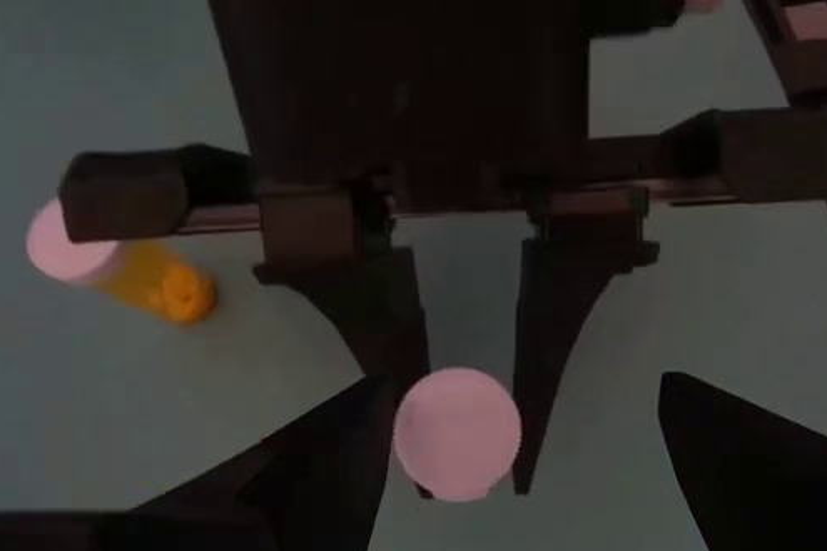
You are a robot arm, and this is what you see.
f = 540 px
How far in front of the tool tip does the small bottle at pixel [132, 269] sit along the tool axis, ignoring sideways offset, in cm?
6.1
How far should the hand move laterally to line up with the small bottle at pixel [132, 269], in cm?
left by 11.5
